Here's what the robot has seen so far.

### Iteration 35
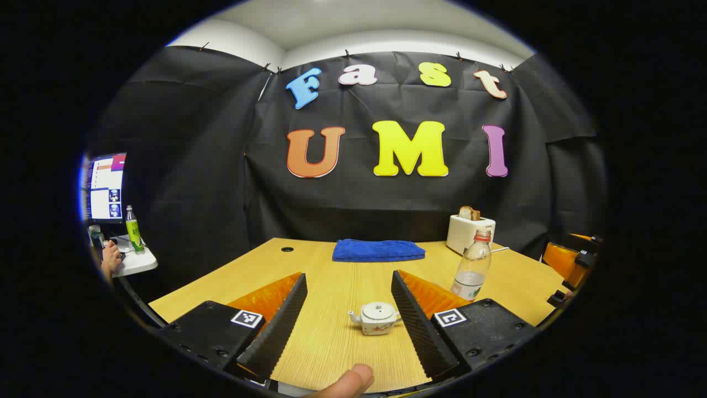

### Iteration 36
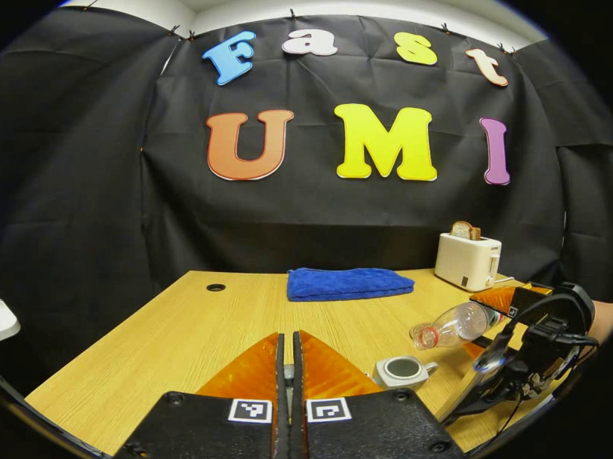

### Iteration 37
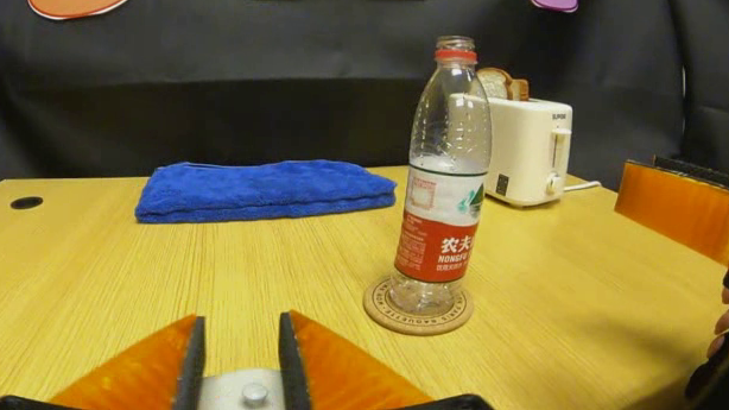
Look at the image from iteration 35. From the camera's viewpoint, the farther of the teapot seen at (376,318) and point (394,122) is point (394,122).
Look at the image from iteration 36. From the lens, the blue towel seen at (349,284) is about fifty-seven centimetres away.
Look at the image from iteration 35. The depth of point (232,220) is seventy-four centimetres.
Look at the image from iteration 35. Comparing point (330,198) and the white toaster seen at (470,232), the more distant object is point (330,198).
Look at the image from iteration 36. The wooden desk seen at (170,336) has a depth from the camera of thirty-two centimetres.
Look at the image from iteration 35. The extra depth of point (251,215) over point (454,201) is fifteen centimetres.
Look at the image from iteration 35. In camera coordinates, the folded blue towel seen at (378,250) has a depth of fifty-nine centimetres.
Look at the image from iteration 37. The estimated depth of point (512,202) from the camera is fifty centimetres.
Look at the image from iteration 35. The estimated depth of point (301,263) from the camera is fifty-two centimetres.
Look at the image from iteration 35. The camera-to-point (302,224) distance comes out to eighty centimetres.
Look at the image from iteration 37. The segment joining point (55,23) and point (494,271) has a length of seventy-seven centimetres.
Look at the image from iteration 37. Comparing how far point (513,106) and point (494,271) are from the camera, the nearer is point (494,271).
